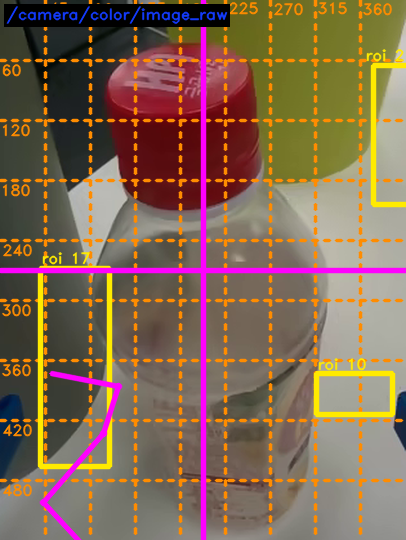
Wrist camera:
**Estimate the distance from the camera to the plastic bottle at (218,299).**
Around 12.0 cm.

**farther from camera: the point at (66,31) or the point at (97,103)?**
The point at (66,31) is the more distant one.

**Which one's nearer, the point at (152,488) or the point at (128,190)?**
The point at (128,190), by the look of it.

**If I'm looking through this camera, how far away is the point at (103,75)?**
I'd estimate 208.1 cm.

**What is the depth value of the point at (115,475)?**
26.6 cm from the camera.

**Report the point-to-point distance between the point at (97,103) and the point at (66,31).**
I'd say 74.3 cm.

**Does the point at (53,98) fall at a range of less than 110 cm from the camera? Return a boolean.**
False

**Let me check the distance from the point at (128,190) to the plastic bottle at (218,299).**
About 3.3 cm apart.

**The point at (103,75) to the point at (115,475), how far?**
It comes to 206.3 cm.

